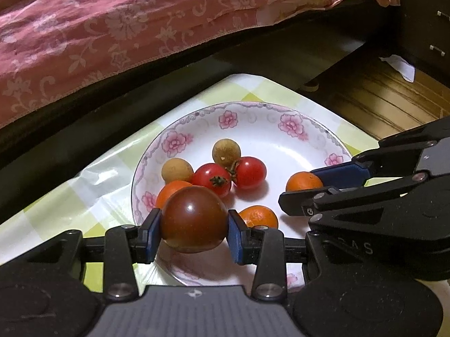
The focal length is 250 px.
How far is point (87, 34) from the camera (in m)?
0.198
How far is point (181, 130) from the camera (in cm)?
23.1
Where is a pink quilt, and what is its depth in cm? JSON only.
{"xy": [68, 9], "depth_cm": 18.4}
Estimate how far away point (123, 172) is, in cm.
23.2
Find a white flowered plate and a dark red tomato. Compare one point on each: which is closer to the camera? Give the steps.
White flowered plate: pixel (291, 142), depth: about 22.7 cm
Dark red tomato: pixel (212, 177), depth: about 18.9 cm
Depths: 18.9 < 22.7
Closer: dark red tomato
